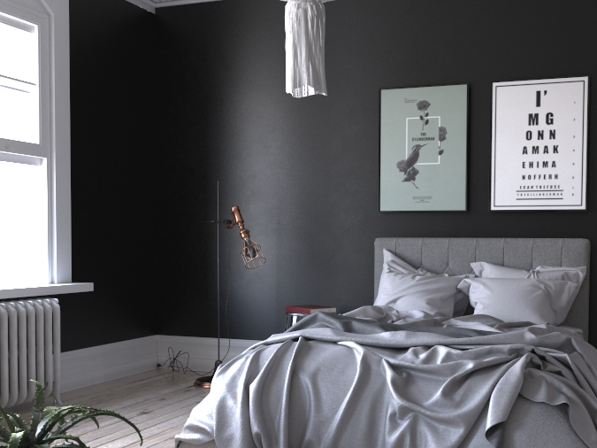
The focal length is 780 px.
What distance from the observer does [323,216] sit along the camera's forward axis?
713cm

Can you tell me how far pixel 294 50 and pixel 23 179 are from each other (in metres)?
4.04

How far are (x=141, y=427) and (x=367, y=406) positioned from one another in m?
1.98

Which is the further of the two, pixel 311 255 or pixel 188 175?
pixel 188 175

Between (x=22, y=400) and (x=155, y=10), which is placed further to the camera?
(x=155, y=10)

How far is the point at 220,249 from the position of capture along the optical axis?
24.8 ft

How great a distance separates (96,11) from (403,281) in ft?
11.8

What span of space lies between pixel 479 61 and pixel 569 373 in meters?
3.42

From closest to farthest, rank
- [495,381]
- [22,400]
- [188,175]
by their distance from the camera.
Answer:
1. [495,381]
2. [22,400]
3. [188,175]

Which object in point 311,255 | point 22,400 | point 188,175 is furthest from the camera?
point 188,175

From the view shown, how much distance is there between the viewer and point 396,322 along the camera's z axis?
5.18 meters

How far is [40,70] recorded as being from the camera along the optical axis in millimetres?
6301

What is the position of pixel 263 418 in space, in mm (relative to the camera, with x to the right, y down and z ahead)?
(-186, 1017, 4070)

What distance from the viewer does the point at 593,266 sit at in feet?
20.2

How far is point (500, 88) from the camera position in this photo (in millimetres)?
6462

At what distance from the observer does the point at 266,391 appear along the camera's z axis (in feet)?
13.8

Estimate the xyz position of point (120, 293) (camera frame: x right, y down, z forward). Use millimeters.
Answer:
(-1635, 645, 7331)

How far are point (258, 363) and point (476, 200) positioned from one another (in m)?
2.94

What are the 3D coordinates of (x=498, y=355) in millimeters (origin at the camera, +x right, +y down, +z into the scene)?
(1037, 680, 3979)

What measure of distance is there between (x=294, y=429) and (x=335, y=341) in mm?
624

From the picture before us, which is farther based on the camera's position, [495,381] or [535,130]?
[535,130]

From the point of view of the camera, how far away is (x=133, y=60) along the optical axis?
7573 mm

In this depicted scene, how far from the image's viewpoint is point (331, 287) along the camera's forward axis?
709cm
